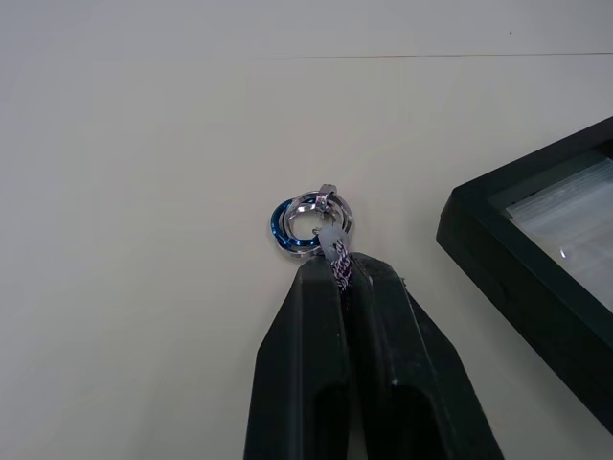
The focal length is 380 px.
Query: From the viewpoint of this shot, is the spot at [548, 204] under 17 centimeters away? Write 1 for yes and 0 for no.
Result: 1
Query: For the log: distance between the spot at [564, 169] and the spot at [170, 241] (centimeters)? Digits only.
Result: 11
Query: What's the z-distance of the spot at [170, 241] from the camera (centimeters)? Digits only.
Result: 11
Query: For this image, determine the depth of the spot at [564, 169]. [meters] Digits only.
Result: 0.10
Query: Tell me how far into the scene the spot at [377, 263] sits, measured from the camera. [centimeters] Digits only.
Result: 9
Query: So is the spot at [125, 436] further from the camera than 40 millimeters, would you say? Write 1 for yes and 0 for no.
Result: 1
